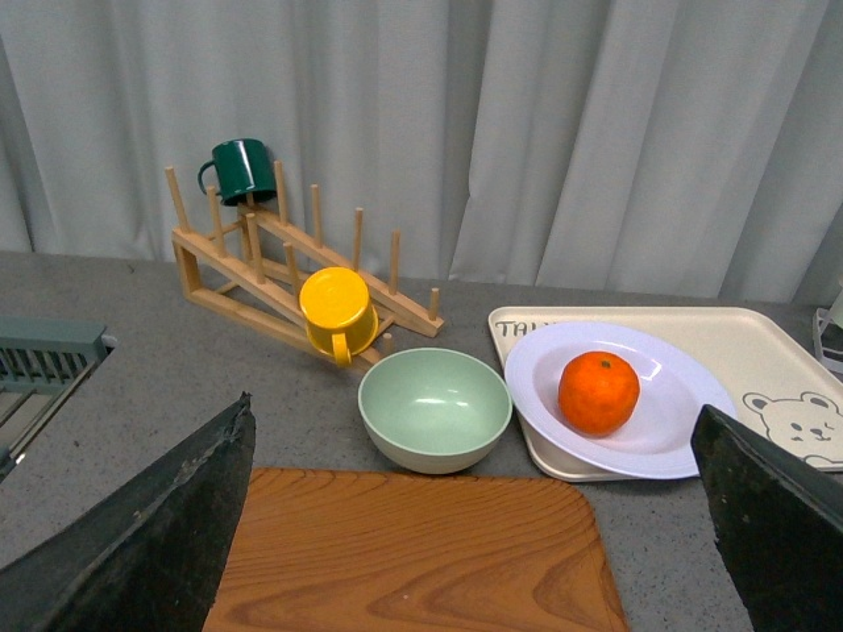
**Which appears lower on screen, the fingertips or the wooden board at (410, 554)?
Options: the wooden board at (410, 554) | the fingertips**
the wooden board at (410, 554)

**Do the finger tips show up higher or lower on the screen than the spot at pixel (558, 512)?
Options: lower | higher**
higher

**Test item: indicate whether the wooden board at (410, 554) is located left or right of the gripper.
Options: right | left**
left

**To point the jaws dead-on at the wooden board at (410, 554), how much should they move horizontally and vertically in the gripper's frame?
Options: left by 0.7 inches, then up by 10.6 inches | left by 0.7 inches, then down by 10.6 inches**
left by 0.7 inches, then down by 10.6 inches

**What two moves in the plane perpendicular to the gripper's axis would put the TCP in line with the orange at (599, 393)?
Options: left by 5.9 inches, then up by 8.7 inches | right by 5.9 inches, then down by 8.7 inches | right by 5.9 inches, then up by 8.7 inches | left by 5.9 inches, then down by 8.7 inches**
right by 5.9 inches, then down by 8.7 inches

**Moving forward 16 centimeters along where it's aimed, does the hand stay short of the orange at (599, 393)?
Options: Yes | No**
Yes

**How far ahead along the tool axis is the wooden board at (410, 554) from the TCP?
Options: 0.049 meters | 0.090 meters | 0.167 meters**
0.167 meters

